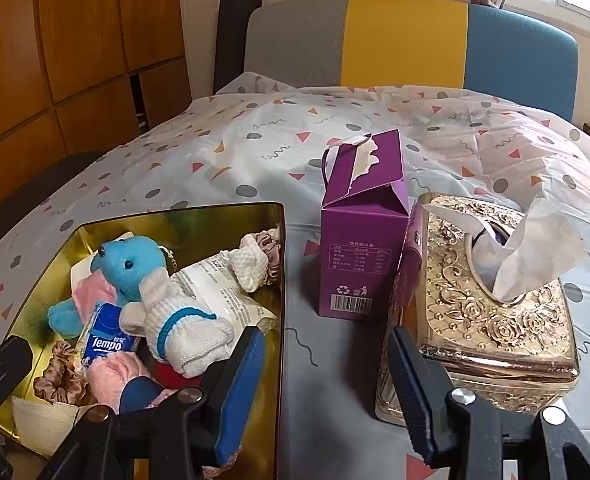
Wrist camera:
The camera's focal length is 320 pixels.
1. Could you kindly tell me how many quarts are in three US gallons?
12 quarts
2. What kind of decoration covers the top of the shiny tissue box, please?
Raised floral design
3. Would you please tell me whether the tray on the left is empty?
No, it is holding several items.
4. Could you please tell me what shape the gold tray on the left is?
Rectangular
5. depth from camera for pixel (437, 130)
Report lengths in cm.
About 66.0 centimetres.
